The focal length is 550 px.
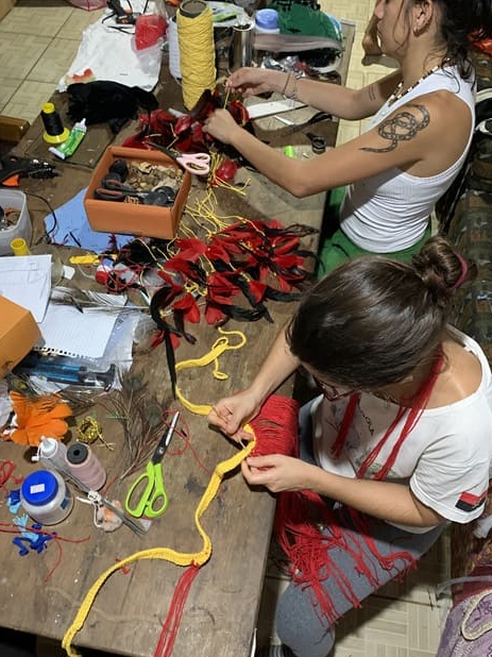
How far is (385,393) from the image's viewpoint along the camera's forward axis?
1065 mm

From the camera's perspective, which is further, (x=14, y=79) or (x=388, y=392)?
(x=14, y=79)

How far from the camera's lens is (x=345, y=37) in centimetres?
211

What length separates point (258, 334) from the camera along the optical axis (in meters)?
1.31

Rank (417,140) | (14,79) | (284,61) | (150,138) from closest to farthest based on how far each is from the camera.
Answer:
1. (417,140)
2. (150,138)
3. (284,61)
4. (14,79)

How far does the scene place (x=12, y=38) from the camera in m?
3.72

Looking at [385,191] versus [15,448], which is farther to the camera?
[385,191]

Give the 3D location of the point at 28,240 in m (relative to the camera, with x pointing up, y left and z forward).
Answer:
(0.23, 0.58, 1.47)

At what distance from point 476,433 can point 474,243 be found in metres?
1.26

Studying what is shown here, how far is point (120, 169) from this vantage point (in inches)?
59.0

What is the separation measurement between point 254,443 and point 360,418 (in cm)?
26

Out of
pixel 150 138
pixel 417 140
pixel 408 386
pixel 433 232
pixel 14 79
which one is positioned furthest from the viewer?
pixel 14 79

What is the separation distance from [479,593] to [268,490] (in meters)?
0.74

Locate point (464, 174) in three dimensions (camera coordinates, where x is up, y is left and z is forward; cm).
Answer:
(63, -90, 225)

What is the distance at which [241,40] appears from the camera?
189 centimetres

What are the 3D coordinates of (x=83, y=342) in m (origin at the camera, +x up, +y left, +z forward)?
(-0.03, 0.37, 1.25)

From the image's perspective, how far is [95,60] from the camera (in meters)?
1.98

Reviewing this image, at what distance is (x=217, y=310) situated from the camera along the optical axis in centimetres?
132

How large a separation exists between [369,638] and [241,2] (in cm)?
223

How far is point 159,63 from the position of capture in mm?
1980

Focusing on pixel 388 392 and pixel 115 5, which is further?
pixel 115 5

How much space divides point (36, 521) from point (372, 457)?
2.29 feet

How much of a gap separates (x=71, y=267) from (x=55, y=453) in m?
0.56
